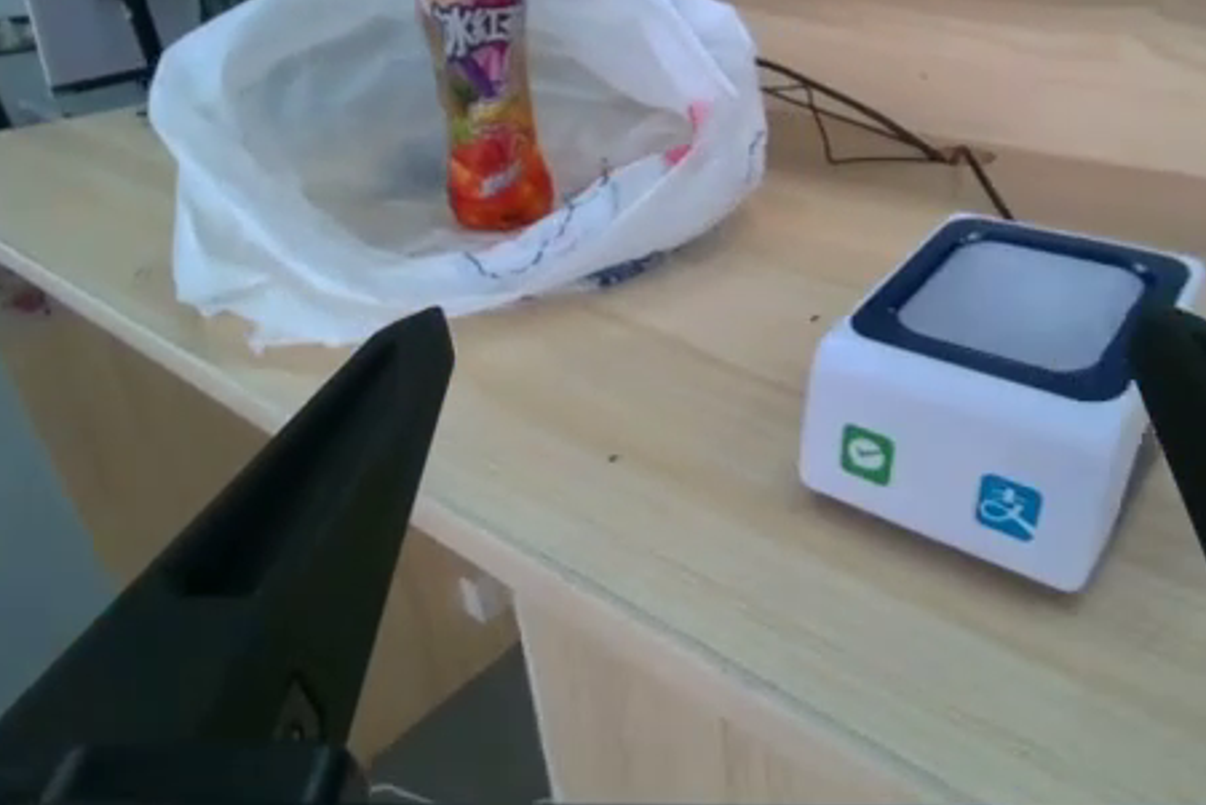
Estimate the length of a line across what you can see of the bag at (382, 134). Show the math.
True span ~ 31.9 cm
Endpoints: (177, 167), (758, 76)
Span in pixels = sqrt((758 - 177)**2 + (167 - 76)**2) = 588 px
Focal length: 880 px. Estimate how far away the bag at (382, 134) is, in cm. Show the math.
Depth = focal length * true span / span in pixels = 880 * 31.9 / 588 = 47.7 cm
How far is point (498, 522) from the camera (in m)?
0.314
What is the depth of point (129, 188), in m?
0.645
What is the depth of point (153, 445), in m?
0.944
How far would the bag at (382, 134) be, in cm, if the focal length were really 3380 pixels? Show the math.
Depth = focal length * true span / span in pixels = 3380 * 31.9 / 588 = 183.4 cm
